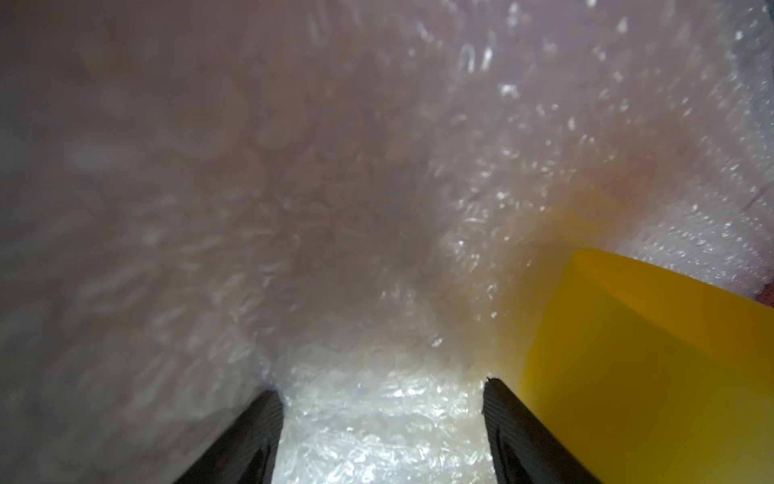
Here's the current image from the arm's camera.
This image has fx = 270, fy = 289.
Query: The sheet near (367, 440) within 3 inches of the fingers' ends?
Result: yes
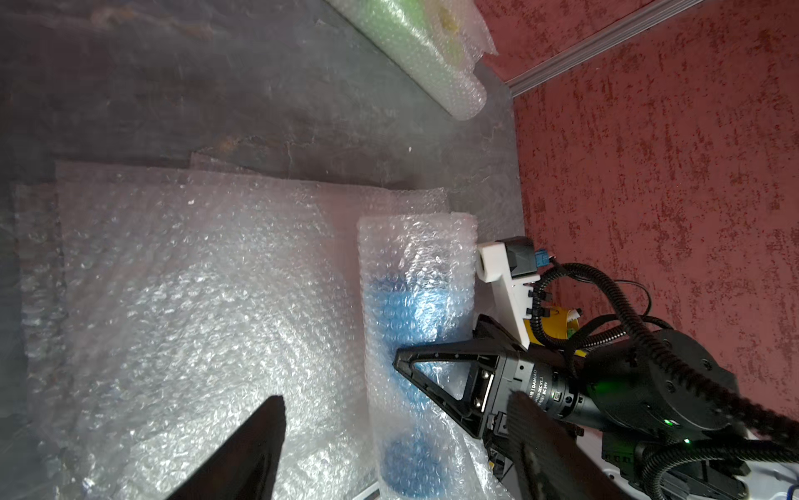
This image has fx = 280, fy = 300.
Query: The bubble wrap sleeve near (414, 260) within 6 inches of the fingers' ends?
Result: yes
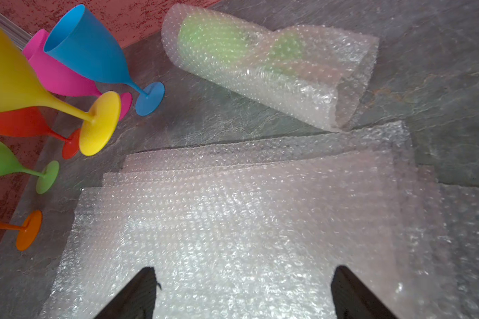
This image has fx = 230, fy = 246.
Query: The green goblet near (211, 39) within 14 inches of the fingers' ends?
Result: yes
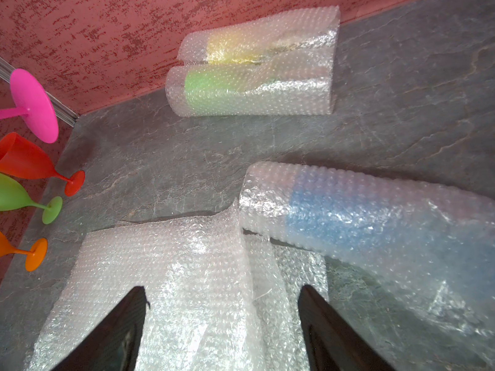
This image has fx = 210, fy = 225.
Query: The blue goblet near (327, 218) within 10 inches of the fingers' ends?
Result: yes
